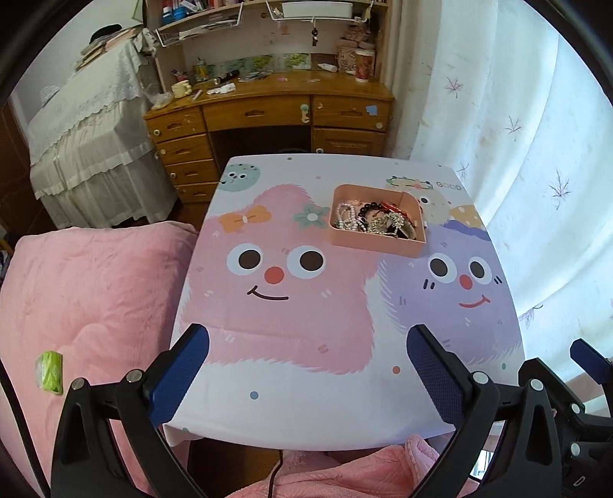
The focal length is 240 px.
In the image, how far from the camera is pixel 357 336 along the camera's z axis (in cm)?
34.4

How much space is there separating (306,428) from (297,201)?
432 mm

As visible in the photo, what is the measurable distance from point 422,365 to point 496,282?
1.507 ft

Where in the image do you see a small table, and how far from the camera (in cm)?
(306, 383), 30.9 cm

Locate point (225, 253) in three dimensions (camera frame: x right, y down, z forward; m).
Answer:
(-0.153, -0.013, 0.433)

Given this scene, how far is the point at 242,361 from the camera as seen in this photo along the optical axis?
0.327 m

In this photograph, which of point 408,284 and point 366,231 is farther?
point 366,231

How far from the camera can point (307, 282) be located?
397mm

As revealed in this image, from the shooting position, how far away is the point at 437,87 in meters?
0.452

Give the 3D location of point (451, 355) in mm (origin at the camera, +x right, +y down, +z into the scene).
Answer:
(60, 39, 77)

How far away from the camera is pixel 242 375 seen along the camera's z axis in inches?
12.38

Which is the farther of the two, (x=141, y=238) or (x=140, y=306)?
(x=141, y=238)

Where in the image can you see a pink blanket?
[88, 299]

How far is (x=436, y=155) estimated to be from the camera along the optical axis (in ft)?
2.017

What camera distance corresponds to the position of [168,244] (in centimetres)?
62.2

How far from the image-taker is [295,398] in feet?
0.975

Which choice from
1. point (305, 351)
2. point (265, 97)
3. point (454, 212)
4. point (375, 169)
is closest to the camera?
point (305, 351)

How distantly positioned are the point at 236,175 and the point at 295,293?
1.186 ft

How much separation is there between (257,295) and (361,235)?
20.4 centimetres

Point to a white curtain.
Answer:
(517, 172)

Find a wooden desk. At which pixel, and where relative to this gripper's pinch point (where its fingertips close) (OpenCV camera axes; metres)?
(267, 111), offset (-0.160, -0.674, 0.734)

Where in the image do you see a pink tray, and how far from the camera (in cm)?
(377, 241), 40.1 cm
